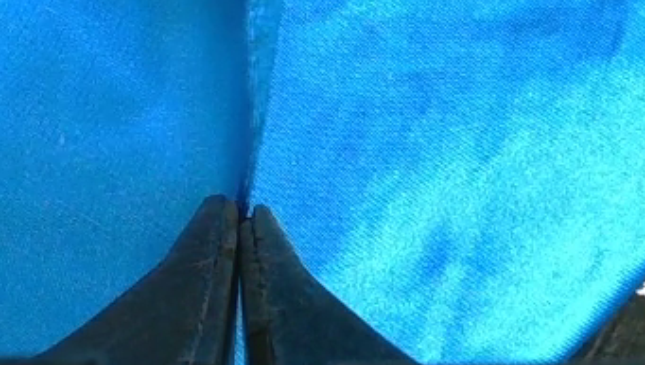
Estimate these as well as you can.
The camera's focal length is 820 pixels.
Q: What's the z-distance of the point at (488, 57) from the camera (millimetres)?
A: 193 mm
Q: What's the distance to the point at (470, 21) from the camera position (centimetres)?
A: 18.9 cm
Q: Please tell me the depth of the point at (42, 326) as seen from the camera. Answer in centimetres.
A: 16.9 cm
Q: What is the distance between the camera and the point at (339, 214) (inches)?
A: 7.8 in
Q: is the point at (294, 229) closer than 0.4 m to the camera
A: yes
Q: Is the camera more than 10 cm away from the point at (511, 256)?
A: yes
